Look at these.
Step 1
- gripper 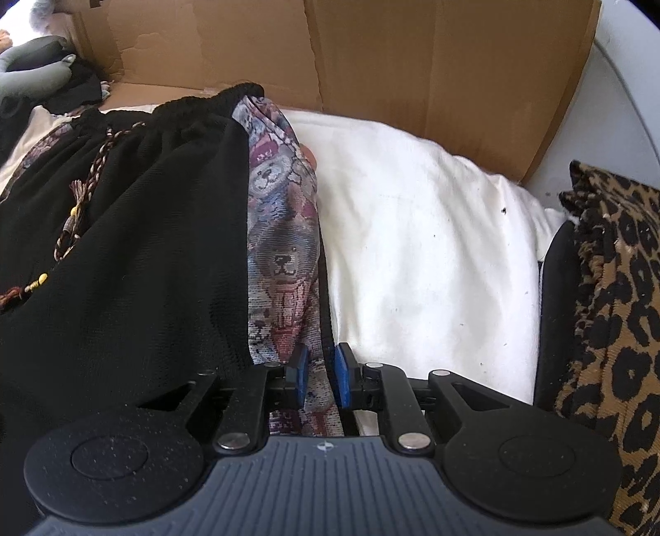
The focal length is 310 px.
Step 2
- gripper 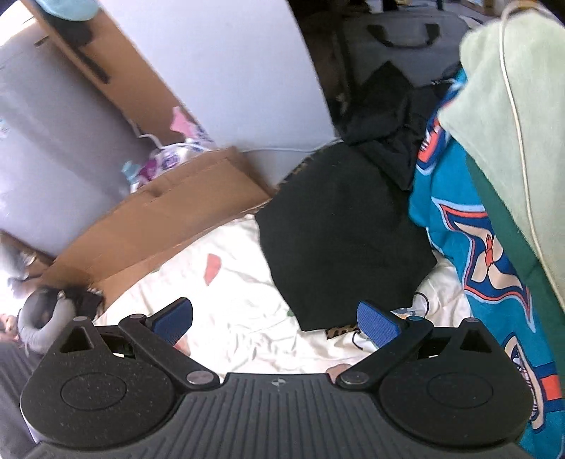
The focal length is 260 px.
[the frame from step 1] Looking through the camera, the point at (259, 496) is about 4 cm away.
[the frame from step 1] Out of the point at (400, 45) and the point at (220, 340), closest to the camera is the point at (220, 340).
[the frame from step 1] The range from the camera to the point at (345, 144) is 25 cm.
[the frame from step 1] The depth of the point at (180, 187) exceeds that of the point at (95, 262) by 4 cm.
